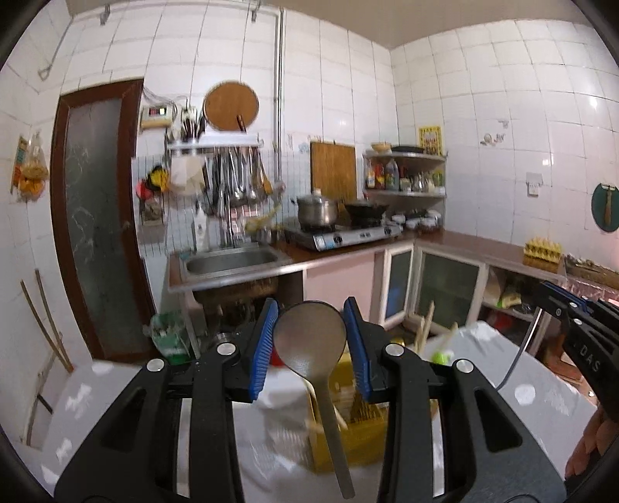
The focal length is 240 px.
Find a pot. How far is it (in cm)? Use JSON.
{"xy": [315, 211], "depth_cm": 133.6}
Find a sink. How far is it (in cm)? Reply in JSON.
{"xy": [232, 263], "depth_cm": 112.8}
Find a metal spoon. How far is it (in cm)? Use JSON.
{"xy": [312, 341], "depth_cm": 10.3}
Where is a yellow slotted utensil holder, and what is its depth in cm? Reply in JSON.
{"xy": [360, 433], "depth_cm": 19.2}
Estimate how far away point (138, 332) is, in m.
1.24
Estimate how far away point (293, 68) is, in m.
1.44
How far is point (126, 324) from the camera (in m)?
1.19
